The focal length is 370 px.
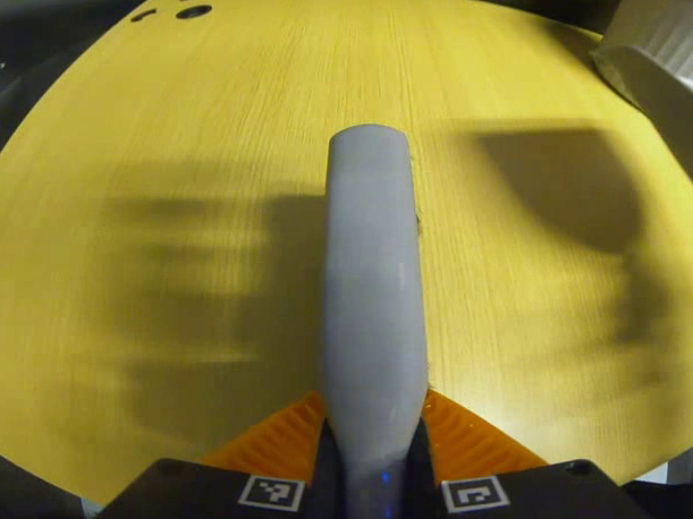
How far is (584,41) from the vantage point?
0.388m

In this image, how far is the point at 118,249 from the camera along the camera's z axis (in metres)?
0.219

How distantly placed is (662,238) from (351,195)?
30.1 centimetres

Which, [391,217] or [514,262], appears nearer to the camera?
[391,217]

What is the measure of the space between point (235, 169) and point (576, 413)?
302 mm

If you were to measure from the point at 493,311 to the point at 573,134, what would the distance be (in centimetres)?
22.6

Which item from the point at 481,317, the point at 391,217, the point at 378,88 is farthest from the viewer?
the point at 378,88

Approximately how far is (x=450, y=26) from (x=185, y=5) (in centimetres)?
39.8

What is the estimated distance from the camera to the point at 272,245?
0.732ft

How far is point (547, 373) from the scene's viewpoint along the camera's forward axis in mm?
194

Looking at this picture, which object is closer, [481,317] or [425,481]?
[425,481]

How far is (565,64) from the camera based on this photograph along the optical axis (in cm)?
33.8

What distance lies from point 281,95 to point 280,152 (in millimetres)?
76

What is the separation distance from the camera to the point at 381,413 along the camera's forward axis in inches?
4.12

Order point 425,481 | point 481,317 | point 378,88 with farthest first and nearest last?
point 378,88 → point 481,317 → point 425,481

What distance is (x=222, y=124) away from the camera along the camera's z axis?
26.6 cm

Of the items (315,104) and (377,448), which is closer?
(377,448)

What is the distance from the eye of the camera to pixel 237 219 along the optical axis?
0.755 ft

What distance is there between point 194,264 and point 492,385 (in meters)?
0.200

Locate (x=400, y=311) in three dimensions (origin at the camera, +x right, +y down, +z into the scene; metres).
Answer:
(0.018, 0.020, 0.119)

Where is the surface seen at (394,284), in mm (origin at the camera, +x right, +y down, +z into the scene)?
(16, 10, 122)

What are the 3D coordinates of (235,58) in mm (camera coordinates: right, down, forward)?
(-120, -230, 308)

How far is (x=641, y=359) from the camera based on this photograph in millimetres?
193
